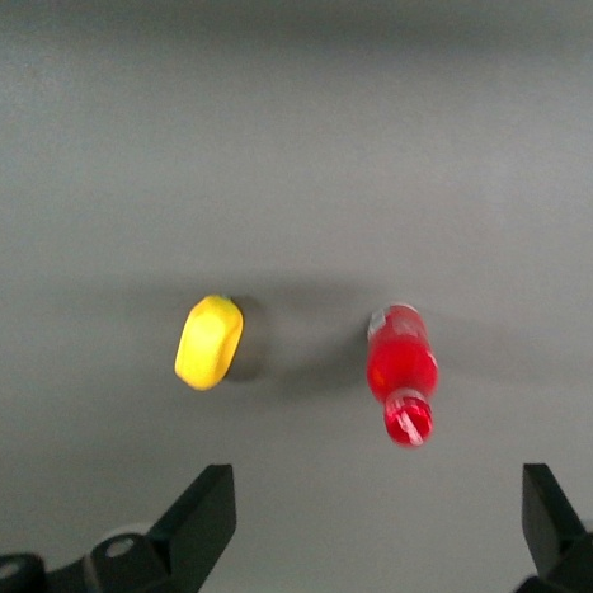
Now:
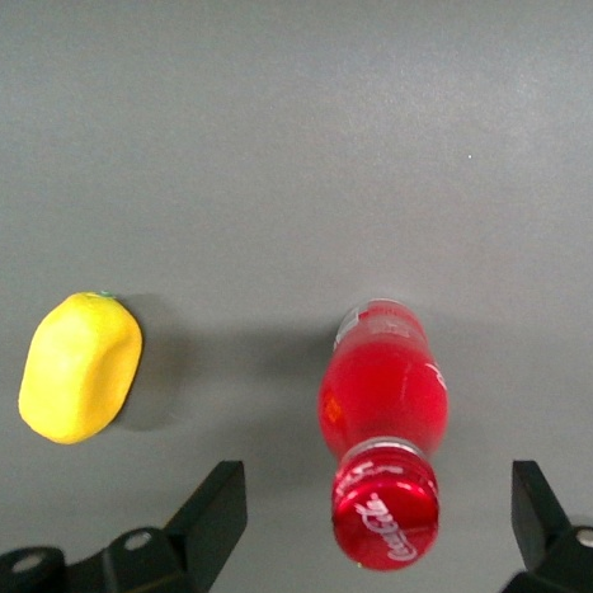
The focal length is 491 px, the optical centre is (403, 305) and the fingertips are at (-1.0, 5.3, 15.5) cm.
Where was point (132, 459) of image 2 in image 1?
[234, 401]
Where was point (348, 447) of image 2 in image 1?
[388, 396]
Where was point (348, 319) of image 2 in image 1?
[377, 317]
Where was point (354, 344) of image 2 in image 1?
[386, 340]
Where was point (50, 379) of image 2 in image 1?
[197, 351]
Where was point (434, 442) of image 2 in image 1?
[430, 394]
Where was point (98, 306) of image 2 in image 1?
[223, 306]
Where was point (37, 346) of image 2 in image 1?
[189, 330]
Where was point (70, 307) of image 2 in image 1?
[208, 306]
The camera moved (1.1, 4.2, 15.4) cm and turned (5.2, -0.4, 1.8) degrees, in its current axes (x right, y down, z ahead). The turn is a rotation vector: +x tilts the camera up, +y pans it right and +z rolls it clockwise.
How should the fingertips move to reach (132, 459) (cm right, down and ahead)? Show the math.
Same point in image 1: (234, 401)
Lens distortion: small
Without the rotation = (234, 401) rotated by (-5.2, 0.4, -1.8) degrees = (238, 453)
Disparity in x = 238 - 132 = 106 px
Pixels from centre = 238 - 403 = -165 px
Depth = (focal length * move right - pixels from centre * move ahead) / disparity = (491 * 1.1 - (-165) * 15.4) / 106 = (540.1 - (-2541)) / 106 = 3081.1 / 106 = 29.1 cm
Right of the camera: about -16.2 cm
Down from the camera: about 9.2 cm
From the fingertips = (right, down, depth) - fingertips = (-16.2, 9.2, 29.1) - (-1.0, 5.3, 15.5) = (-15.2, 3.9, 13.6) cm
Would closing now pinch that exact spot? no
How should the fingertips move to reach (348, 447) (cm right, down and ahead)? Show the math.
Same point in image 1: (388, 396)
Lens distortion: small
Without the rotation = (388, 396) rotated by (-5.2, 0.4, -1.8) degrees = (395, 443)
Disparity in x = 395 - 348 = 47 px
Pixels from centre = 395 - 403 = -8 px
Depth = (focal length * move right - pixels from centre * move ahead) / disparity = (491 * 1.1 - (-8) * 15.4) / 47 = (540.1 - (-123.2)) / 47 = 663.3 / 47 = 14.1 cm
Right of the camera = (x - centre x) * depth / focal length = (348 - 403) * 14.1 / 491 = -1.6 cm
Down from the camera = (y - centre y) * depth / focal length = (447 - 305) * 14.1 / 491 = 4.1 cm
From the fingertips = (right, down, depth) - fingertips = (-1.6, 4.1, 14.1) - (-1.0, 5.3, 15.5) = (-0.6, -1.2, -1.4) cm
Would closing now pinch that exact spot? maybe
